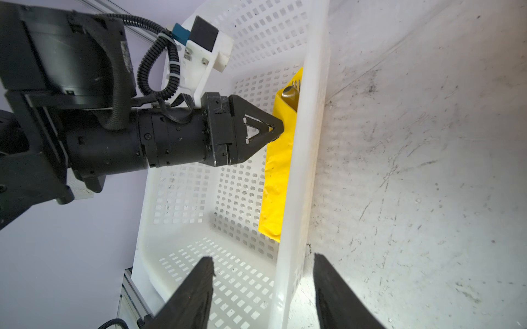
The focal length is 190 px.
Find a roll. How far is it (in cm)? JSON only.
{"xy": [278, 182], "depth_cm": 22.8}
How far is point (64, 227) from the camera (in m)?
0.489
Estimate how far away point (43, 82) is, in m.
0.117
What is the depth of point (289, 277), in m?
0.125
